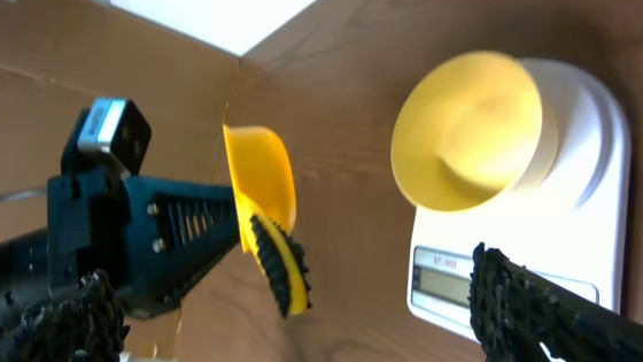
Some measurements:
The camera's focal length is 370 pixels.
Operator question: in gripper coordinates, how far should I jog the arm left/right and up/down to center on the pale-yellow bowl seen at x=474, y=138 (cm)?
15 right, 3 down
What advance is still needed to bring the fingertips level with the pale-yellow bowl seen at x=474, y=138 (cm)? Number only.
21
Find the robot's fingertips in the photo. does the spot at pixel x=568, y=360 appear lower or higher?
lower
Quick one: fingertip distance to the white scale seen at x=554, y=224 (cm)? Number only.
24
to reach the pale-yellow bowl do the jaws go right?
yep
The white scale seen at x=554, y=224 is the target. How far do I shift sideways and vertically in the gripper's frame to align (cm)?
18 right, 7 down
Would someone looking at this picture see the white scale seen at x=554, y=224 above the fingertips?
yep
